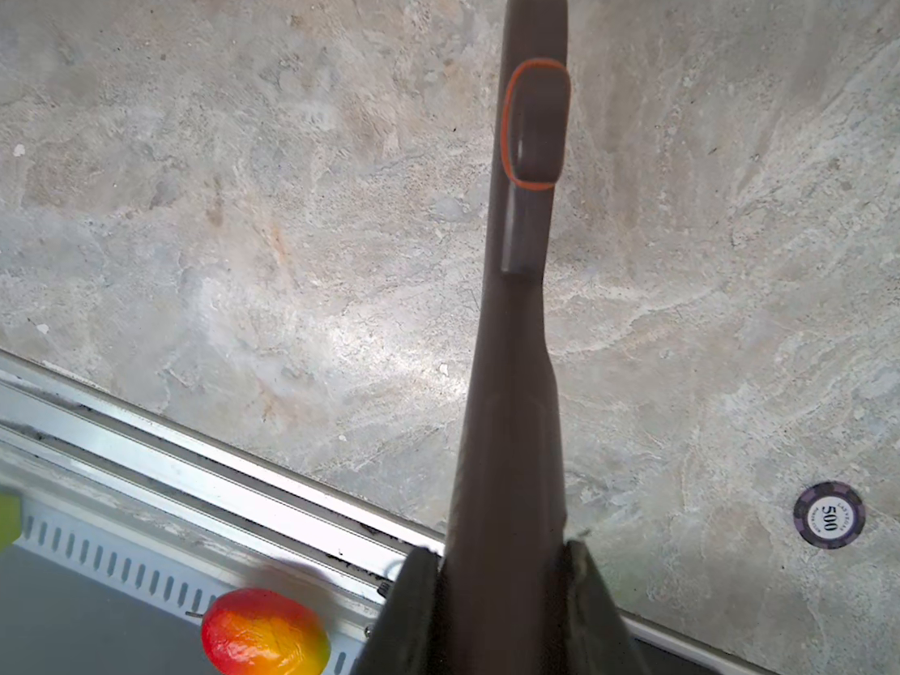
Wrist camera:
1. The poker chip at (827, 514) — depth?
Approx. 12.9 inches
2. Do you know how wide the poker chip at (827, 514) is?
Approx. 1.6 inches
